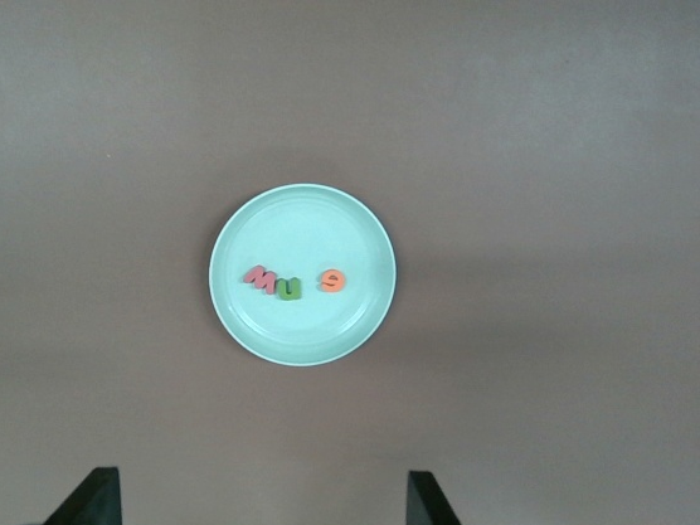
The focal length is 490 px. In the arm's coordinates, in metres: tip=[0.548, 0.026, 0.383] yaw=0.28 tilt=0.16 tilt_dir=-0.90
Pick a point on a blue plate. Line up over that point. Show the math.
Blue plate: pixel (299, 232)
Where the gripper would land: (265, 269)
Offset right in the picture ≈ 0.037 m
Offset up in the picture ≈ 0.039 m
Picture right, in the arm's axes = (cos(yaw), sin(yaw)) = (cos(0.28), sin(0.28)) = (0.961, 0.276)
Picture up, in the arm's axes = (-sin(yaw), cos(yaw)) = (-0.276, 0.961)
Move = offset right · picture right + offset up · picture up = 0.037 · (0.961, 0.276) + 0.039 · (-0.276, 0.961) = (0.025, 0.048) m
Target = tip + move = (0.548, 0.026) + (0.025, 0.048) = (0.573, 0.074) m
Distance to move = √(0.025² + 0.048²) = 0.054 m
Already lined up (within 0.02 m)? 0.054 ≥ 0.02, so no
